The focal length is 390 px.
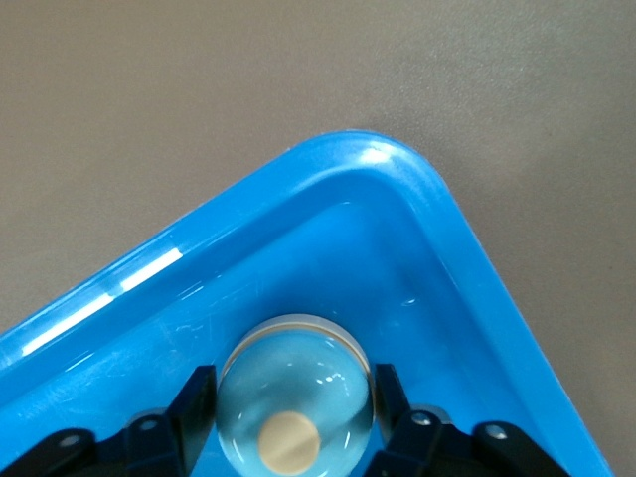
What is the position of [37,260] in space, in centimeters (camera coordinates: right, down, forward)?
(-12.8, 0.9, 17.2)

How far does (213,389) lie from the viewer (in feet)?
0.48

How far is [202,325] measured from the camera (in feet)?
0.55

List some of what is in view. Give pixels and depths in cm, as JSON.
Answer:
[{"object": "pale blue domed bell", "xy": [295, 384], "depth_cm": 12.6}, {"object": "tray floor", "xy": [328, 249], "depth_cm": 16.1}]

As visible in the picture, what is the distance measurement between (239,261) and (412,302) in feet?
0.24

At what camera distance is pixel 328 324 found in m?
0.15

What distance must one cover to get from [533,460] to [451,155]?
0.364ft

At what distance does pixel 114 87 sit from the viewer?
0.533 ft

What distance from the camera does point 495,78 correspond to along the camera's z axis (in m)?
0.15

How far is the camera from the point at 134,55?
161 mm

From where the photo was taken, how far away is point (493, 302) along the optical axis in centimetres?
13.2

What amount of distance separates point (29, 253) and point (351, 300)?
146 millimetres

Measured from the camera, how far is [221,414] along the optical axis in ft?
0.44

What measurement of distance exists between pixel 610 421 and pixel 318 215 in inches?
6.17

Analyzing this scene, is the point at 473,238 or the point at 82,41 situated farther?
the point at 82,41

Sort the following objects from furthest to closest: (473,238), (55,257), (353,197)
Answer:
(55,257) → (353,197) → (473,238)

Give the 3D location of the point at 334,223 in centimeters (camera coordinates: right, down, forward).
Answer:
(0.6, -0.7, 15.9)
